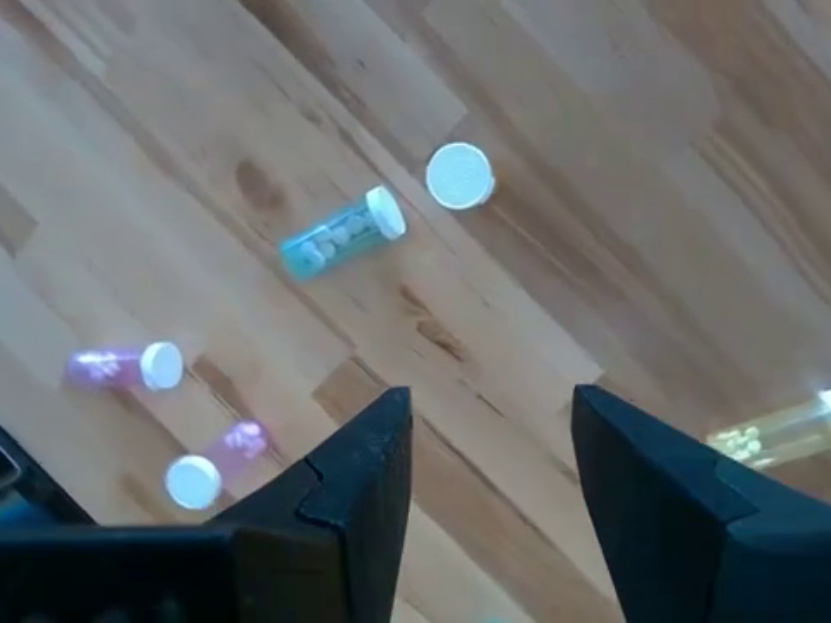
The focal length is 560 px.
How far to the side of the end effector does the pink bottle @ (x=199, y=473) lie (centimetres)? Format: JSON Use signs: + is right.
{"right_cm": -13.4}
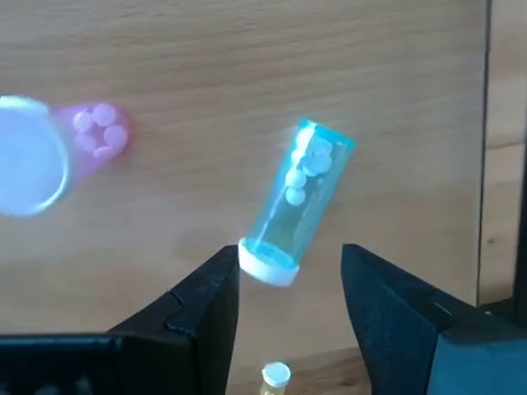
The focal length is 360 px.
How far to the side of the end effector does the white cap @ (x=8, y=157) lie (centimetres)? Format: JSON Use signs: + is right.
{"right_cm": -7.0}
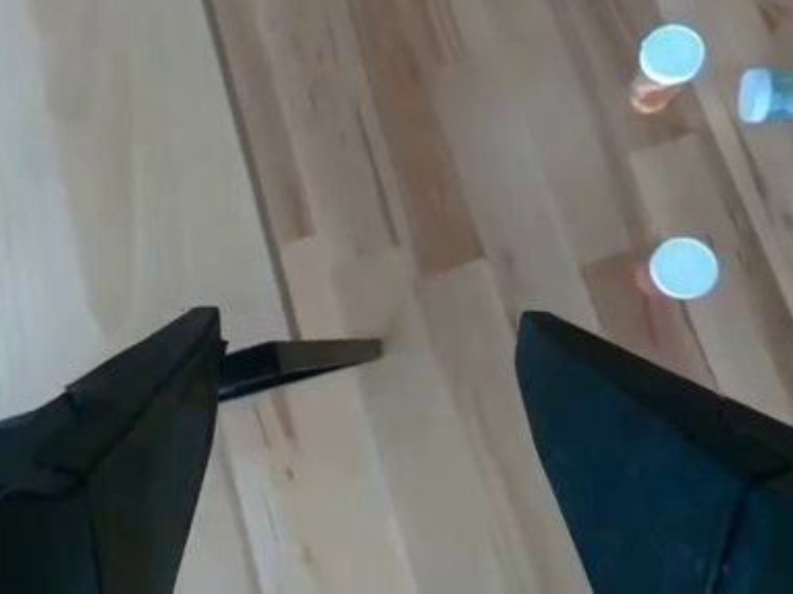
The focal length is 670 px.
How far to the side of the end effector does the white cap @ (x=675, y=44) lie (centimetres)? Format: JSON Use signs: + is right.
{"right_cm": 15.1}
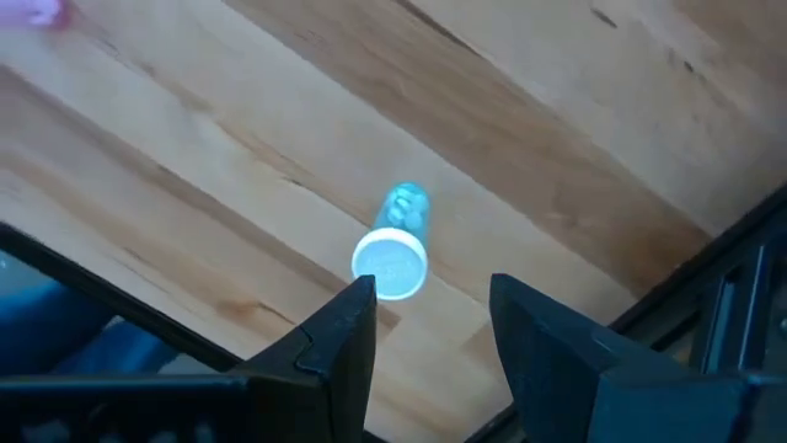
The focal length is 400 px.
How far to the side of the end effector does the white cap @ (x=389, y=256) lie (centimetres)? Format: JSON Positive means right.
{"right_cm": -1.5}
